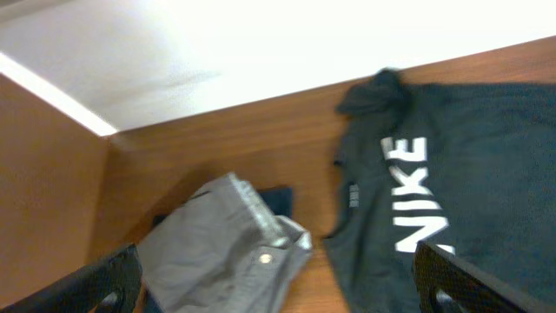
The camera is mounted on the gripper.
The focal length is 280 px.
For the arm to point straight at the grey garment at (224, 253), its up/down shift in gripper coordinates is 30.5 cm down.
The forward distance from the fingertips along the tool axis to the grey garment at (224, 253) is 30.7 cm.
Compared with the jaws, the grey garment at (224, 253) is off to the left.
